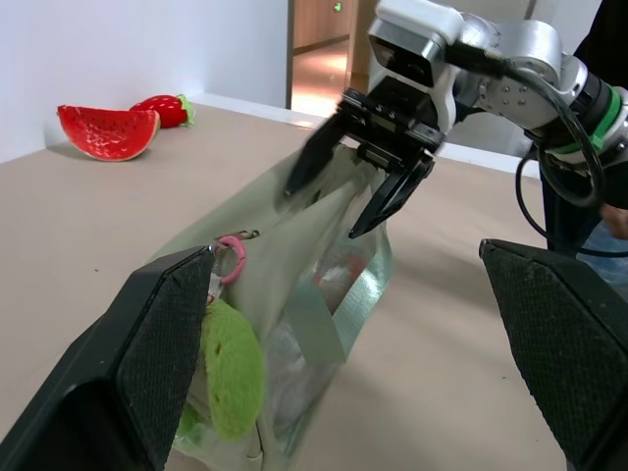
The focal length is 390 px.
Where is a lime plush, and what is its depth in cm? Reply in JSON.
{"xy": [238, 342], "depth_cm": 13.1}
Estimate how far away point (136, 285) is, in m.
0.07
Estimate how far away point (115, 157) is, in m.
0.58
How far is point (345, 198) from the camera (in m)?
0.22
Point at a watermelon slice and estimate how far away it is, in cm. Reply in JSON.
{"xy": [112, 136], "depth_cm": 58.3}
